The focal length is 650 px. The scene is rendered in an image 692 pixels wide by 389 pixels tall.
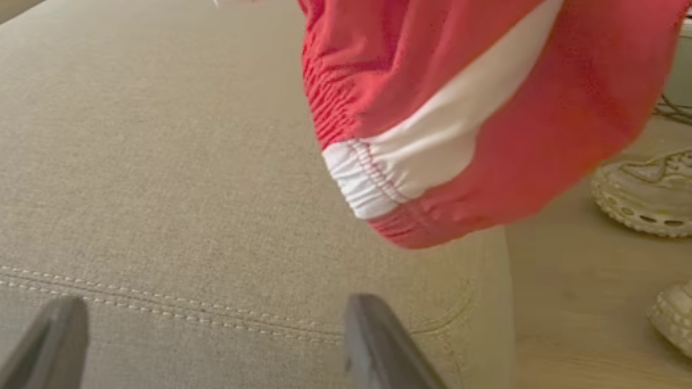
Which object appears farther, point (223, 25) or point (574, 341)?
point (574, 341)

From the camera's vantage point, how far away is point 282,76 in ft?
1.77

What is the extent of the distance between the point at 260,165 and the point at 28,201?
146 mm

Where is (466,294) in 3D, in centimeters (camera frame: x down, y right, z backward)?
(5.7, 6.7, -38.4)

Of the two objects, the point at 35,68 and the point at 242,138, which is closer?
the point at 242,138

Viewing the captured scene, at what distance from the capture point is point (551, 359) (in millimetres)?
852

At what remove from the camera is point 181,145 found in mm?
428

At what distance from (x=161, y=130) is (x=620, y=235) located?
88.8 cm

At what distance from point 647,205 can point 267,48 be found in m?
0.76

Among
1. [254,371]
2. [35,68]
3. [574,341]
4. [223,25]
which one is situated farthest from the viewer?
[574,341]

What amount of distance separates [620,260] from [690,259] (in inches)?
4.21

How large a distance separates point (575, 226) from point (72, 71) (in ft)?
2.84

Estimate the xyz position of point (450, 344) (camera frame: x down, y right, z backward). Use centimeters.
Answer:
(8.1, 5.5, -36.0)

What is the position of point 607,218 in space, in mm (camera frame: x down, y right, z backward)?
(42, 425, -1159)

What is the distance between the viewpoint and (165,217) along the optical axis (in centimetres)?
36.9

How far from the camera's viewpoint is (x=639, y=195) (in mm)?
1118

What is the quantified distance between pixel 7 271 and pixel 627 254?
3.134ft

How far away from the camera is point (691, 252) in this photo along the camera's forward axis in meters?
1.09

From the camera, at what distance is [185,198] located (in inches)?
15.02

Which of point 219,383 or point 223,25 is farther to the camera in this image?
point 223,25

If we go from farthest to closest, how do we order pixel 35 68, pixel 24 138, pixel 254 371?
pixel 35 68, pixel 24 138, pixel 254 371

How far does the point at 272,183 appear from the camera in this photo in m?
0.40

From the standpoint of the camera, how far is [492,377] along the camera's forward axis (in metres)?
0.39
